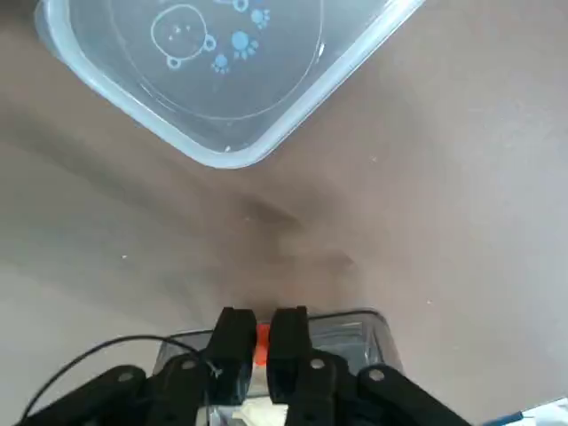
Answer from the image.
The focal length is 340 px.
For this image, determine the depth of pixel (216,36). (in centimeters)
15.0
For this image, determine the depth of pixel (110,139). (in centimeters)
17.7
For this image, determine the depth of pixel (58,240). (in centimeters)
21.7
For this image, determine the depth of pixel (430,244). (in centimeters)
23.1
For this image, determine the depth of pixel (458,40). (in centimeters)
15.5
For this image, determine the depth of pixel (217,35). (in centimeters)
15.0
